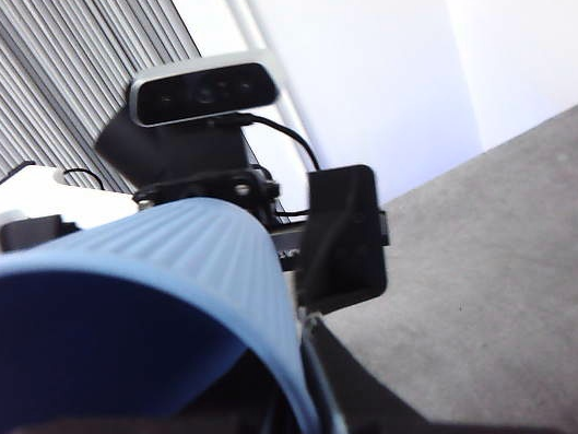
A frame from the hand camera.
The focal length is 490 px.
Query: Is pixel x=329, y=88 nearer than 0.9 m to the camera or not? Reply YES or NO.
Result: NO.
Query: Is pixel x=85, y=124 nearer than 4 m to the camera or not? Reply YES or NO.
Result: YES.
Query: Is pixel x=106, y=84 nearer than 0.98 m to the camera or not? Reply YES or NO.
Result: NO.
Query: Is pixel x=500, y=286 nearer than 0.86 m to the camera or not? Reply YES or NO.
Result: YES.
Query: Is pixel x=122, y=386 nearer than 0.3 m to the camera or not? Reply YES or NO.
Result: YES.
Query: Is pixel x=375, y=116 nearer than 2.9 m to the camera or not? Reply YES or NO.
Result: YES.
